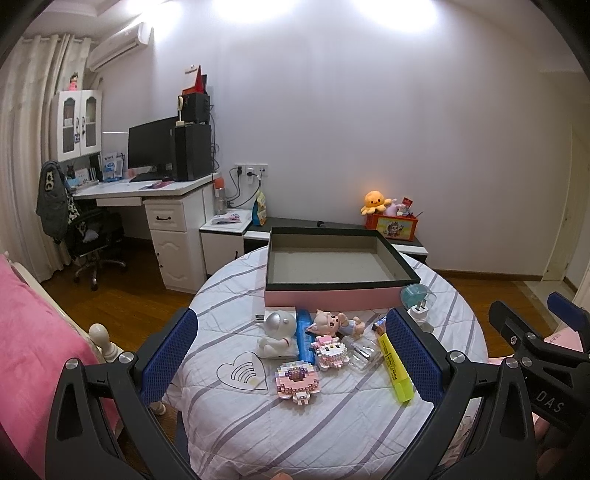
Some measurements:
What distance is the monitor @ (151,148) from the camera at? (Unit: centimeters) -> 140.2 centimeters.
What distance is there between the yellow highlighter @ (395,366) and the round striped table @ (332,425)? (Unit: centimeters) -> 11.2 centimeters.
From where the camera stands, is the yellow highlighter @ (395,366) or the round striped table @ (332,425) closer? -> The round striped table.
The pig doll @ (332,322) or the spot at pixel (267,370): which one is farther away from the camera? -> The pig doll @ (332,322).
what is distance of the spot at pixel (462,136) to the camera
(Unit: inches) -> 47.5 inches.
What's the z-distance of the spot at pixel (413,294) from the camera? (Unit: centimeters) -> 33.9 centimeters.
